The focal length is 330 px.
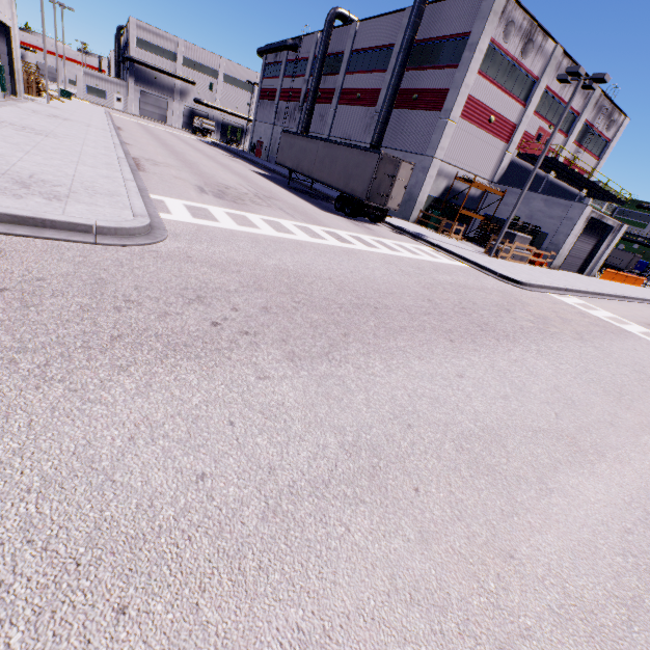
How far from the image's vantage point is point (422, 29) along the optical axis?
85.5 ft

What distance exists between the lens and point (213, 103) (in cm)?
7115

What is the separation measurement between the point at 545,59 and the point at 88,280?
3517 cm

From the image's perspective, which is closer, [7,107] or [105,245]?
[105,245]

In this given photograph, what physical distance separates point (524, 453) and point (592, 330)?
10.6 metres

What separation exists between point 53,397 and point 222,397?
1.53m

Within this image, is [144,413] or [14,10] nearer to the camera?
[144,413]

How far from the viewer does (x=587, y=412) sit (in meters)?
6.03

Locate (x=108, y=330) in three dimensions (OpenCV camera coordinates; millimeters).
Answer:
(-2725, 74, 4161)

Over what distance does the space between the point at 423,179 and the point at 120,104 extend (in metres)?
68.3

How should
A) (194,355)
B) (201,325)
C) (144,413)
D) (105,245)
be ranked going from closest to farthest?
1. (144,413)
2. (194,355)
3. (201,325)
4. (105,245)

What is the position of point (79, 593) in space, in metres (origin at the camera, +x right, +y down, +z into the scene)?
(-1.44, 1.58, 1.94)

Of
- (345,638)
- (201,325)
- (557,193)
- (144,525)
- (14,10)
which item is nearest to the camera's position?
(345,638)

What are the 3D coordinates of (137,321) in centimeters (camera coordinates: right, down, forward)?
(-256, -5, 452)

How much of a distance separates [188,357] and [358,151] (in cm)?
1978

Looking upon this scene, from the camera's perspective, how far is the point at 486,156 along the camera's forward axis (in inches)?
1095

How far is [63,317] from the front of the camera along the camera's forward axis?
4.14 m

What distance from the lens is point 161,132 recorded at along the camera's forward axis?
43047 millimetres

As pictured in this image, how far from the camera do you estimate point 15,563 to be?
1.97 metres

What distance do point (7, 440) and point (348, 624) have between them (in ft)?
9.47

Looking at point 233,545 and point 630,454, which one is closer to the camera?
point 233,545

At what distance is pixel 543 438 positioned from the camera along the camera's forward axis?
15.9 feet

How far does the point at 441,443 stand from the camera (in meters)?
4.09
